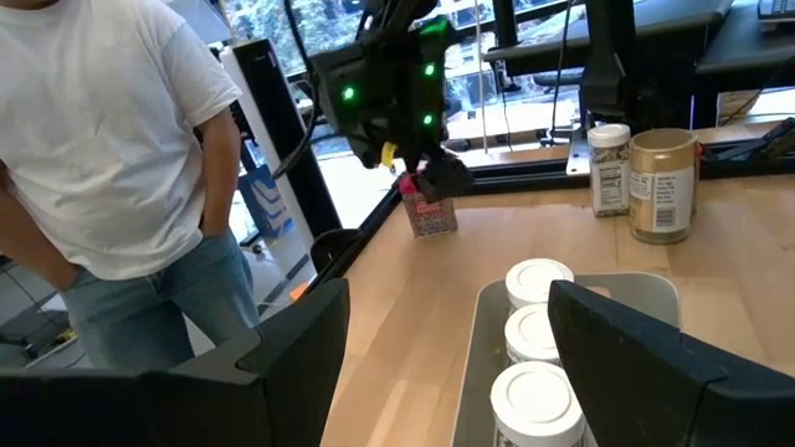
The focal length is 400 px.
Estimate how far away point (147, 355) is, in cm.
83.3
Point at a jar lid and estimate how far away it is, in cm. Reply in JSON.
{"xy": [534, 273], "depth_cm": 27.9}
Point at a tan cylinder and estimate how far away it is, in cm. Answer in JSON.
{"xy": [663, 174], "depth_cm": 39.3}
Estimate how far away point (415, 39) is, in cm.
38.2
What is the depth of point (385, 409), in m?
0.35
